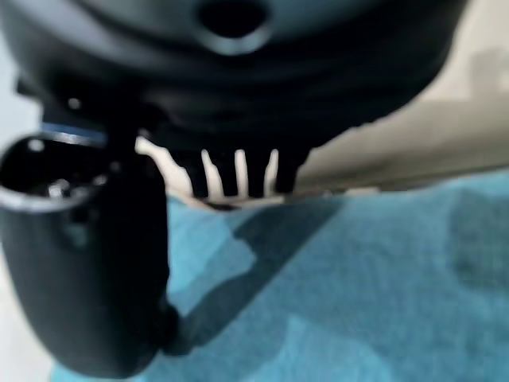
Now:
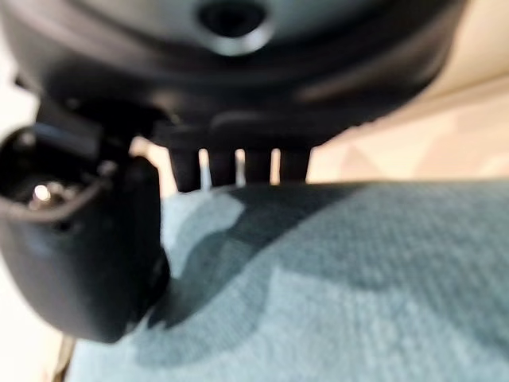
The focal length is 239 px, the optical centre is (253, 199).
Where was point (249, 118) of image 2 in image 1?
on the gripper
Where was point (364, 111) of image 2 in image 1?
on the gripper
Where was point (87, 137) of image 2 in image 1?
moved
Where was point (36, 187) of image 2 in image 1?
moved
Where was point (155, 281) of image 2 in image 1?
on the gripper
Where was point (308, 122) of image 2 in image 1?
on the gripper
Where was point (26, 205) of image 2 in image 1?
moved
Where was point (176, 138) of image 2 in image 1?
on the gripper
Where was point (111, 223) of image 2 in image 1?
on the gripper
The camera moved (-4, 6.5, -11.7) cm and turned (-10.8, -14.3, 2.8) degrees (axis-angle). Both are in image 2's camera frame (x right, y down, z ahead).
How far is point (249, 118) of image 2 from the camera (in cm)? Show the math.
In image 1: it moves with the camera, so can't triangulate
Depth by eye ≈ 6.2 cm
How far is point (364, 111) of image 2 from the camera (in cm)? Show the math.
In image 1: it moves with the camera, so can't triangulate
Depth by eye ≈ 6.2 cm
